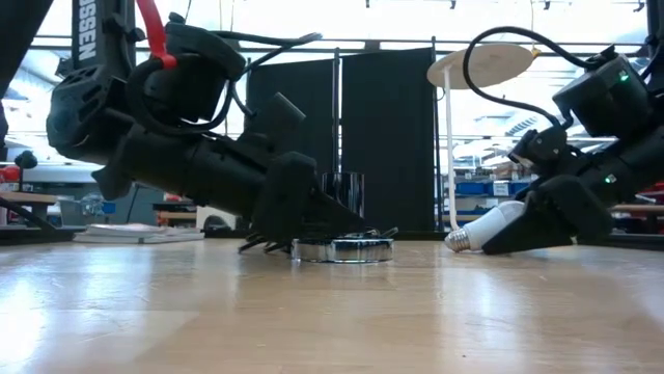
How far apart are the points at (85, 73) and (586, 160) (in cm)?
47.5
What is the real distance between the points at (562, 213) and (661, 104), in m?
0.168
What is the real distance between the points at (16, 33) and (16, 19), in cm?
1.5
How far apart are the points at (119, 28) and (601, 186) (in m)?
0.486
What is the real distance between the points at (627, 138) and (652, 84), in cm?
9.3
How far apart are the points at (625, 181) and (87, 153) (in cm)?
48.5
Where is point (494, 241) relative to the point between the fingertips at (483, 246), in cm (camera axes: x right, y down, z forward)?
-0.8, -1.3, -4.2
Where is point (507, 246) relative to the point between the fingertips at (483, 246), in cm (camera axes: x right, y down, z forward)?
0.3, -0.9, -4.9
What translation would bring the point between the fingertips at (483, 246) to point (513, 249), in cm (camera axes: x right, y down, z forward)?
0.7, -0.6, -5.1
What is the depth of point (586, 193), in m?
0.284
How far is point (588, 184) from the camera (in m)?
0.338
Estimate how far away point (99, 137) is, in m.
0.273
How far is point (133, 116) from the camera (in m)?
0.306
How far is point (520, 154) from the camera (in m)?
0.365
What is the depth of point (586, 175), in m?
0.342
